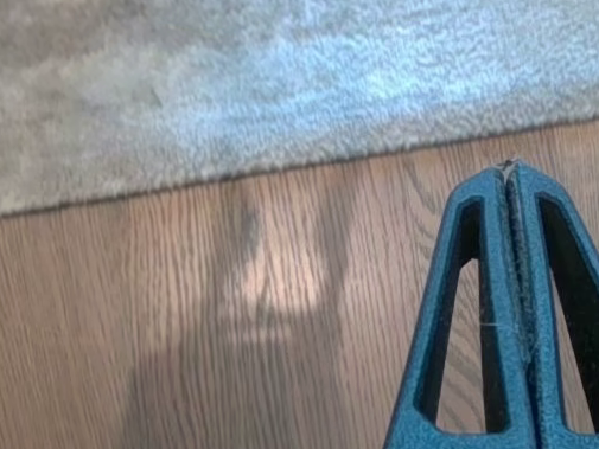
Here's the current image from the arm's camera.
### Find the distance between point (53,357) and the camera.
About 27.5 inches.

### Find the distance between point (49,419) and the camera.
About 27.4 inches.

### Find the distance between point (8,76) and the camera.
About 28.1 inches.

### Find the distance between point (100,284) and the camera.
About 27.3 inches.

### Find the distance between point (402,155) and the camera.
About 24.9 inches.

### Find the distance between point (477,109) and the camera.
About 24.1 inches.

